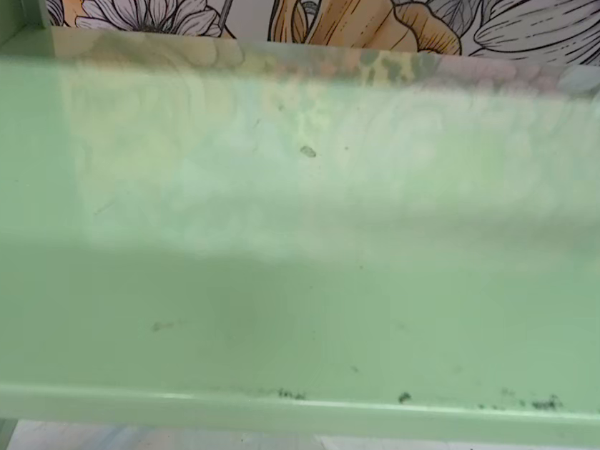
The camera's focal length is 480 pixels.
please estimate depth for point (428, 207)
a. 240 millimetres
b. 390 millimetres
c. 633 millimetres
d. 148 millimetres
d
Give me the direct distance from point (417, 254) to point (121, 9).
a. 369 millimetres
b. 703 millimetres
a
Please tell me the depth of point (297, 97) as seen from the camera.
a. 677 millimetres
b. 366 millimetres
c. 107 millimetres
d. 198 millimetres
d
Checking: how far is point (21, 114) from my camera right now?
a. 355 millimetres
b. 769 millimetres
c. 164 millimetres
d. 1666 millimetres
c
does point (417, 254) exceed 200 millimetres in distance from the camera
a. Yes
b. No
b
Looking at this photo, what's the depth of point (115, 363)?
a. 193 millimetres
b. 93 millimetres
b
